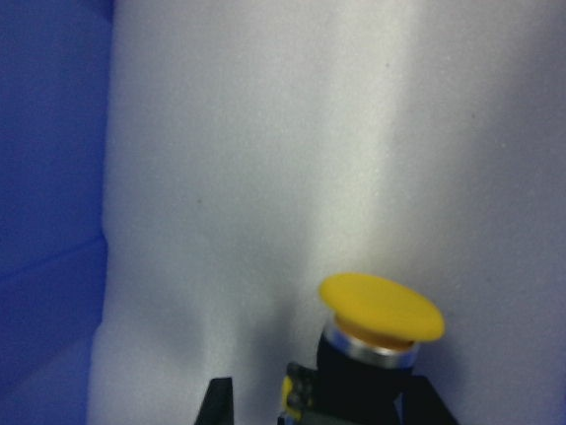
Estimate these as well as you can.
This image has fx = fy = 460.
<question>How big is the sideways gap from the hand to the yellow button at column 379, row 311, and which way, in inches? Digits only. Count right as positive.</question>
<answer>0.7</answer>
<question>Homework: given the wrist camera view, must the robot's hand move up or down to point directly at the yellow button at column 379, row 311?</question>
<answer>up</answer>
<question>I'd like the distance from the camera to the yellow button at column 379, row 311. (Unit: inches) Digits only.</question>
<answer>5.7</answer>
